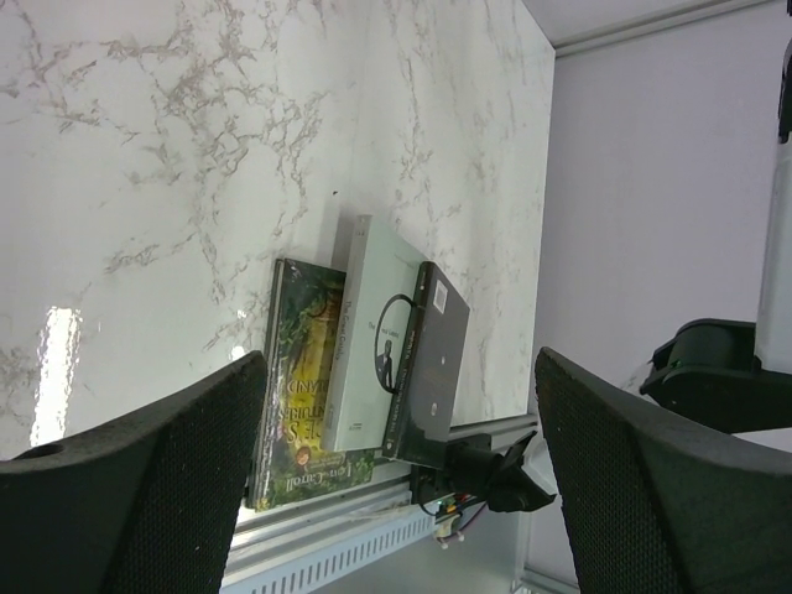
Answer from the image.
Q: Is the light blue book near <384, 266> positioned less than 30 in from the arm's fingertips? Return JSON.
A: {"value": true}
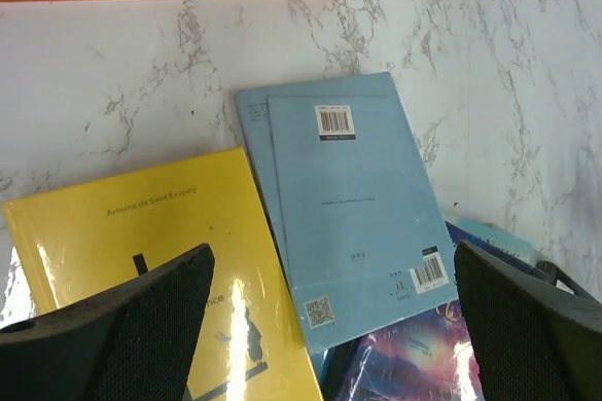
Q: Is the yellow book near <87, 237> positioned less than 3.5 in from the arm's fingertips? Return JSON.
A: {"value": false}
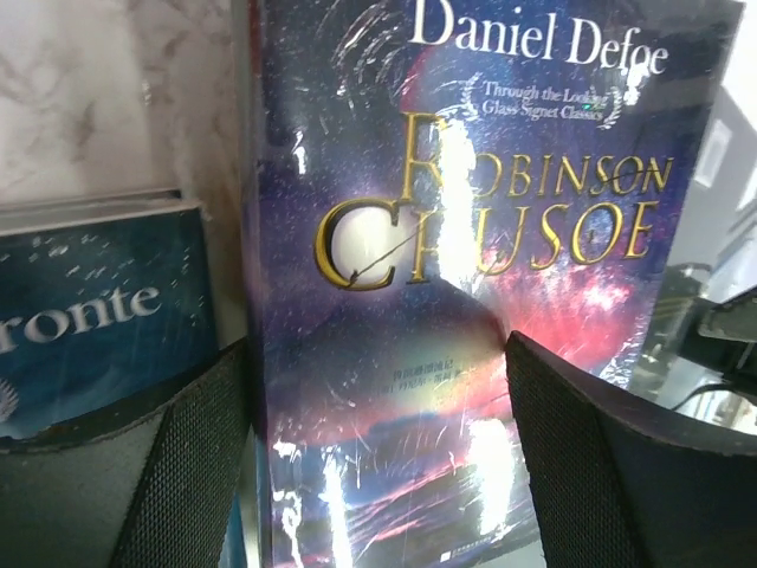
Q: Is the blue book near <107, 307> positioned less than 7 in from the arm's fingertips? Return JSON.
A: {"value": true}
